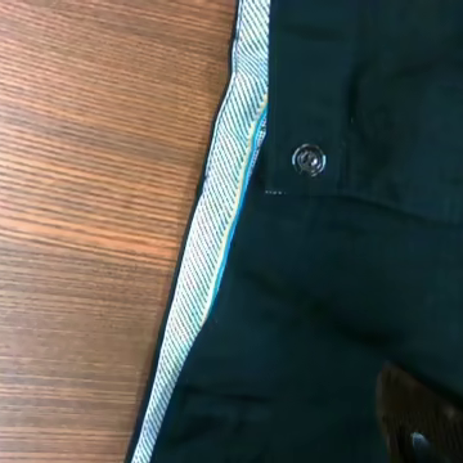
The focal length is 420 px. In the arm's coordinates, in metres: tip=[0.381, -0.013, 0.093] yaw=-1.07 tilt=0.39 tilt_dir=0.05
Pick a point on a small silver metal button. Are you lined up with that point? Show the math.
Small silver metal button: at (309, 160)
Where the gripper would land: (135, 279)
Offset right in the picture ≈ 0.081 m
Offset up in the picture ≈ 0.057 m
Picture right, in the arm's axes = (cos(yaw), sin(yaw)) = (cos(-1.07), sin(-1.07)) = (0.480, -0.877)
Picture up, in the arm's axes = (-sin(yaw), cos(yaw)) = (0.877, 0.480)
Move = offset right × picture right + offset up × picture up = 0.081 × (0.480, -0.877) + 0.057 × (0.877, 0.480) = (0.089, -0.044) m
New position = tip + move = (0.381, -0.013) + (0.089, -0.044) = (0.470, -0.057) m
Length of the move = √(0.089² + (-0.044)²) = 0.099 m
Lined up (within 0.02 m)? 0.099 ≥ 0.02, so no
